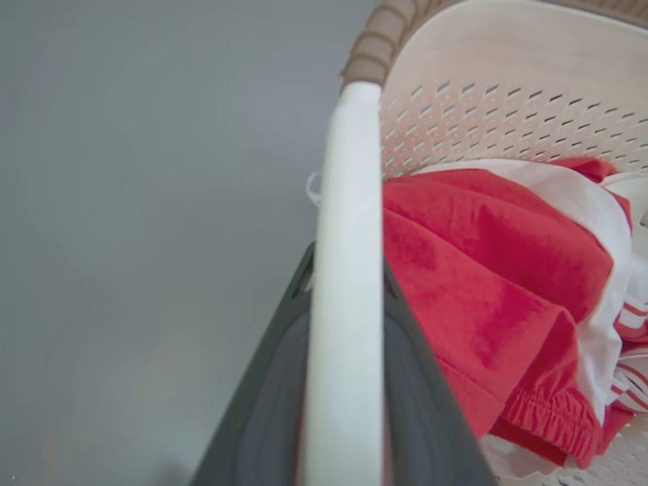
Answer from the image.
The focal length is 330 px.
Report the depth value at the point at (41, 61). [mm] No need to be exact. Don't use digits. two hundred seventy-five millimetres
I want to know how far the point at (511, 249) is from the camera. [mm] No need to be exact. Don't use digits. one hundred fifty-four millimetres
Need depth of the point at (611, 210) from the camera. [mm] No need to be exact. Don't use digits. one hundred sixty-nine millimetres
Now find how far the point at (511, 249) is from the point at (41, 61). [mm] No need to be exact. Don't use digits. three hundred eighty-nine millimetres
